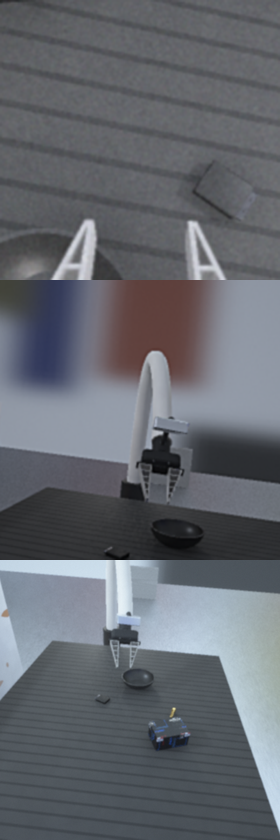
**Question:** For this image, determine the depth of pixel (24,134).
(A) 254 millimeters
(B) 411 millimeters
**Answer:** A

**Question:** Does the plug near (225,191) lie farther from the camera than pixel (266,14)?
(A) Yes
(B) No
**Answer:** B

**Question:** Give me the depth of pixel (259,90).
(A) 280 millimeters
(B) 432 millimeters
**Answer:** A

**Question:** I'd like the distance from the camera to pixel (189,193).
(A) 247 millimeters
(B) 516 millimeters
**Answer:** A

**Question:** Would you say pixel (245,75) sits under 420 millimeters away from the camera?
(A) Yes
(B) No
**Answer:** A

**Question:** What's the distance from my viewpoint to pixel (20,136)?
(A) 254 millimeters
(B) 168 millimeters
(C) 112 millimeters
(D) 382 millimeters
**Answer:** A

